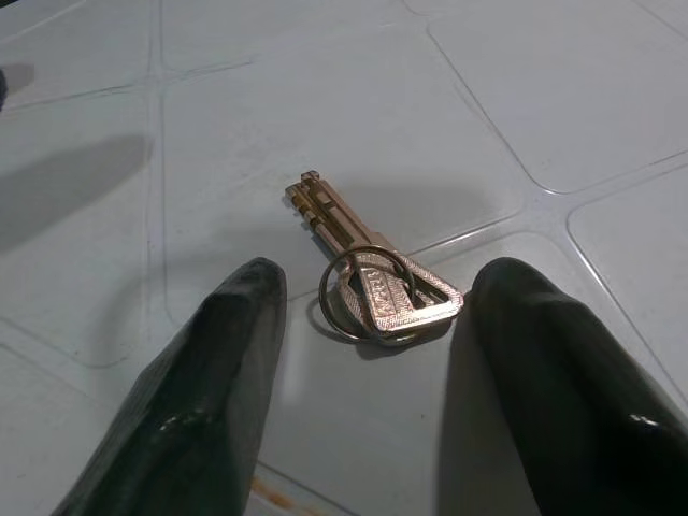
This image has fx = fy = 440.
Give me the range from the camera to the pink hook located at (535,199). This image doesn't seem to have a pink hook in it.
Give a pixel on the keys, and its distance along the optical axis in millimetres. (371,281), 105 mm
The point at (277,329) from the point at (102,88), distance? 128 mm
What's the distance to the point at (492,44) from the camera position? 175 mm
